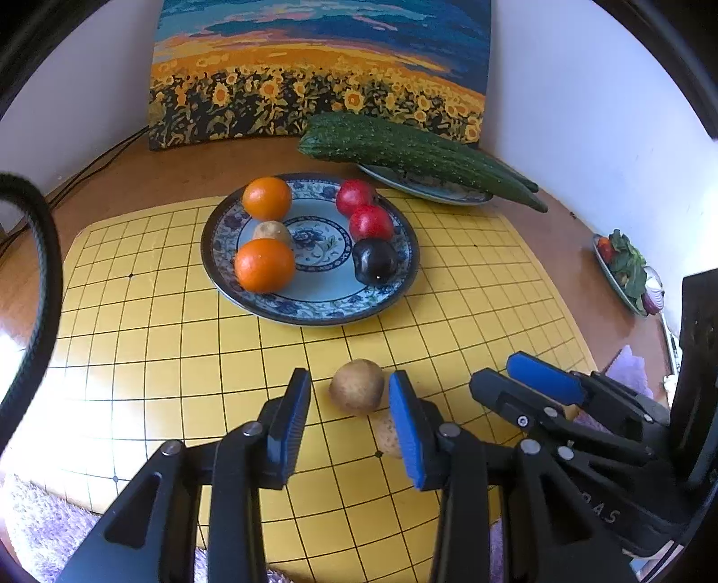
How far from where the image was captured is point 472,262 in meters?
0.213

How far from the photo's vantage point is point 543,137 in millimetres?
336

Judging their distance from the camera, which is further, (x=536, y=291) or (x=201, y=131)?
(x=201, y=131)

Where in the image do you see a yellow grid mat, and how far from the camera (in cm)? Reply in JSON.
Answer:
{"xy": [472, 292], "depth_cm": 19.3}

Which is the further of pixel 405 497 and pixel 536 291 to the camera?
pixel 536 291

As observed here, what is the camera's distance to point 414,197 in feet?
0.827

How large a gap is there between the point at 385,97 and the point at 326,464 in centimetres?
40.2

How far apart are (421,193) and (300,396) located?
197mm

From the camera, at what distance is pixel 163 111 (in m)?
0.224

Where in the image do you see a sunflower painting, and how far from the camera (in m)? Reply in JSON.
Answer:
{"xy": [315, 72], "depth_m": 0.252}

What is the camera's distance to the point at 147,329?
132 mm

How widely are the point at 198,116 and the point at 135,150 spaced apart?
118 mm

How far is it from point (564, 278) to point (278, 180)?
311 mm

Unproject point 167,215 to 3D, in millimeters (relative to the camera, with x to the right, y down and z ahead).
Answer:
(-150, -75, 185)

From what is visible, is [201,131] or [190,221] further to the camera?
[201,131]

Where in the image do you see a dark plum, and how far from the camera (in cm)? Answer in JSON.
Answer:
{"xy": [375, 259], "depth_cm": 15.6}

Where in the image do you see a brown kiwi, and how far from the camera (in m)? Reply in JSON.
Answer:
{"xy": [357, 391], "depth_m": 0.113}

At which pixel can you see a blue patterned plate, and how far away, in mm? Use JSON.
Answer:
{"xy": [315, 306], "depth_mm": 155}

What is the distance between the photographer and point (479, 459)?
0.198 feet

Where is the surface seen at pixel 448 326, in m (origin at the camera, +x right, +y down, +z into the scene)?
(0.067, 0.014, 0.171)

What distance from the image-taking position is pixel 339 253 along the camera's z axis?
0.184 m

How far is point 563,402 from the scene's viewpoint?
0.392 feet
